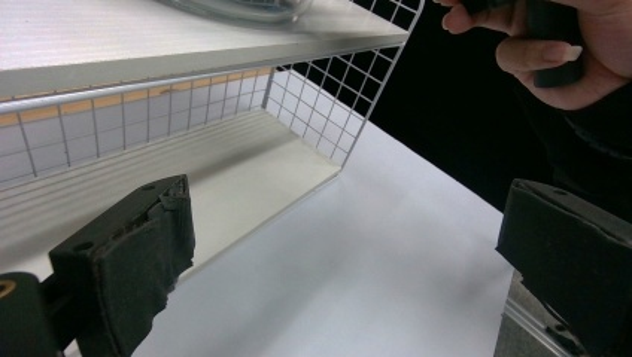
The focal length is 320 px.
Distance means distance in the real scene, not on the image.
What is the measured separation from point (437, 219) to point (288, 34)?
346mm

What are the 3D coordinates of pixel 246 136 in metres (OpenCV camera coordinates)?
(-0.090, -0.055, 0.419)

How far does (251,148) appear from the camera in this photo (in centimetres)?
40.5

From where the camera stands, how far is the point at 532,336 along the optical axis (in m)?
1.175

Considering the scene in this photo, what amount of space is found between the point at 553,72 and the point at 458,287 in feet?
0.853

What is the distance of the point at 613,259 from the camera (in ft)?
0.197

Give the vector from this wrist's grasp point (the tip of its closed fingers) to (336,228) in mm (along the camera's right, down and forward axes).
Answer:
(13, 49, 259)

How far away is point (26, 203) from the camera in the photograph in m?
0.258

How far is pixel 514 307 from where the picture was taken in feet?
4.094

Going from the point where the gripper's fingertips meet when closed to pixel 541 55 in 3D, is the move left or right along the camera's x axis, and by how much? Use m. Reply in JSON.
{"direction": "right", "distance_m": 0.116}

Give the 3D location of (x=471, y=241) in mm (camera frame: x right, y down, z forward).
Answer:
(211, 86, 437)

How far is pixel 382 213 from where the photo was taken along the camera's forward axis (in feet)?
1.375

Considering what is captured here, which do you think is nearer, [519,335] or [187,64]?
[187,64]

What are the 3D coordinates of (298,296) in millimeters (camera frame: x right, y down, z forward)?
(-16, 107, 294)

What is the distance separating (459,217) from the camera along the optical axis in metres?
0.470

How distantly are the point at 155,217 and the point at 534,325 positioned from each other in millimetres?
1525

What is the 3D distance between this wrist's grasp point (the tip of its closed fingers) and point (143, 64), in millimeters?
92

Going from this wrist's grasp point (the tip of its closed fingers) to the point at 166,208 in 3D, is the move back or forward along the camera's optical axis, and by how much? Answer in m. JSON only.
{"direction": "back", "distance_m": 0.038}

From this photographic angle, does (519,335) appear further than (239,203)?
Yes

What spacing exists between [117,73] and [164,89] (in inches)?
14.64

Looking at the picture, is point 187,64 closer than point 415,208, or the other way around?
point 187,64

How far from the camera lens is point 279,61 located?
189 mm

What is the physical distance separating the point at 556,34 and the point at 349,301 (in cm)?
25.7

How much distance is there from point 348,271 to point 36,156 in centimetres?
31.7

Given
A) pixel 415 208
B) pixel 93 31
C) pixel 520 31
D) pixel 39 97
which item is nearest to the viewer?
pixel 39 97

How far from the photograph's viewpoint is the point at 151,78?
13.4cm

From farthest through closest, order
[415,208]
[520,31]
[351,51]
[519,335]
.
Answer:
[519,335] > [415,208] > [351,51] > [520,31]
